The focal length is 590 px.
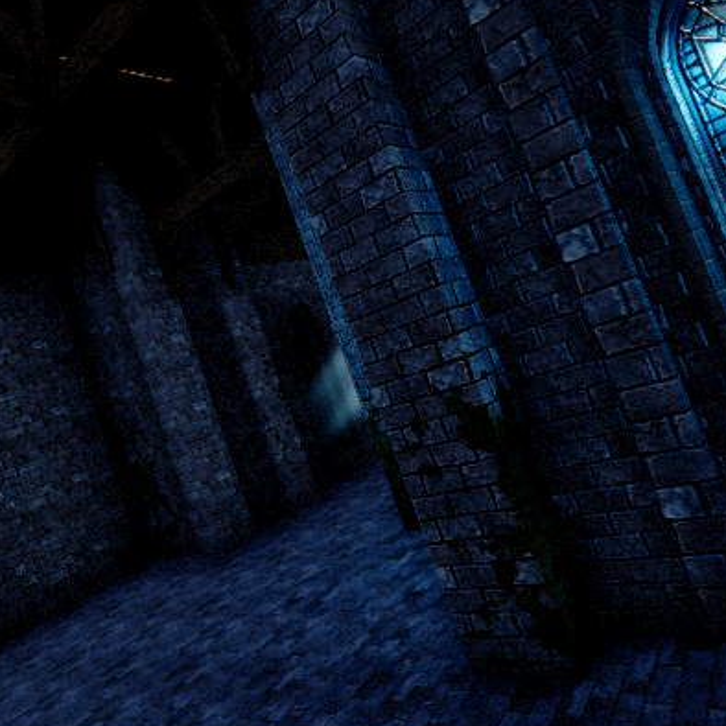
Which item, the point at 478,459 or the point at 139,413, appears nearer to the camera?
the point at 478,459

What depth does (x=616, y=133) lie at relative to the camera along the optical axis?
12.9 ft

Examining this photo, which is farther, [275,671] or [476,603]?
[275,671]

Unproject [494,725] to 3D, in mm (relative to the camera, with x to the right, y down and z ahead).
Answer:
(916, 2468, 4353)

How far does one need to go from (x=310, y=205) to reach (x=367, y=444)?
1206 cm

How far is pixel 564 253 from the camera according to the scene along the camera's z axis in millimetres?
4250

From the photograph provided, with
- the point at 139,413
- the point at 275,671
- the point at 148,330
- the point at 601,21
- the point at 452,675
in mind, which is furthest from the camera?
the point at 139,413

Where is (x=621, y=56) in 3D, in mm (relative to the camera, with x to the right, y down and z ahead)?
(1650, -1963, 3551)

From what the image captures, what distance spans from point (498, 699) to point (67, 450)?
458 inches

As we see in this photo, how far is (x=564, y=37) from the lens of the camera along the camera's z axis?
396 cm

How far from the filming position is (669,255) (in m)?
3.92

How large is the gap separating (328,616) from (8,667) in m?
6.20

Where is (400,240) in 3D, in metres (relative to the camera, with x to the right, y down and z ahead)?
(0.30, -0.98, 4.53)

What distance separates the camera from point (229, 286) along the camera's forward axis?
44.9 ft

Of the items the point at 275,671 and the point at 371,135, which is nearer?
the point at 371,135

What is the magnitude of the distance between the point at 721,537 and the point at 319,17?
4.85 metres

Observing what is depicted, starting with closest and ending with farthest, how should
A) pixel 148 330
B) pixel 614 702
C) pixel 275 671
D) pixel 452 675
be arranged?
pixel 614 702 < pixel 452 675 < pixel 275 671 < pixel 148 330

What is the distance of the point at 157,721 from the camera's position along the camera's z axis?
20.6ft

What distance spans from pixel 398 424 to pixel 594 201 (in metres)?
2.28

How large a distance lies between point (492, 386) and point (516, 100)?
85.1 inches

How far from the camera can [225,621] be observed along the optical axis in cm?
837

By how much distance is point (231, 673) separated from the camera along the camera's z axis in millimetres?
6733

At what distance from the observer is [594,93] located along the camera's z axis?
3.94m
